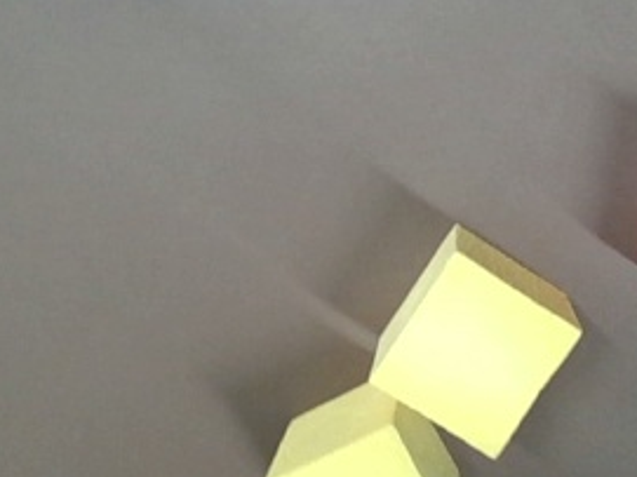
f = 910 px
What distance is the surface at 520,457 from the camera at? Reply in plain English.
From the lens, the surface at 520,457 is about 16.5 in away.
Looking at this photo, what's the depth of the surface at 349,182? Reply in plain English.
Seen from the camera, the surface at 349,182 lies at a depth of 16.0 in.
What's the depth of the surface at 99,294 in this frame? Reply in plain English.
The estimated depth of the surface at 99,294 from the camera is 17.1 in.
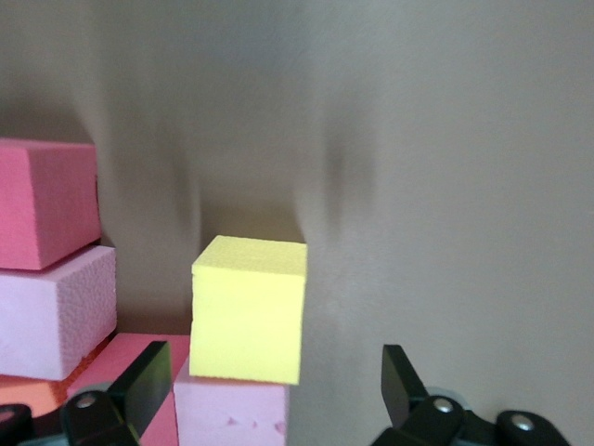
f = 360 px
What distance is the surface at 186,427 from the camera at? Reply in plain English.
From the lens, the surface at 186,427 is about 6.7 in away.
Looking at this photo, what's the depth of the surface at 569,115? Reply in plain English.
Seen from the camera, the surface at 569,115 lies at a depth of 8.5 in.
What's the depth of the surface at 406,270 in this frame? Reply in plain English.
The estimated depth of the surface at 406,270 from the camera is 9.4 in.
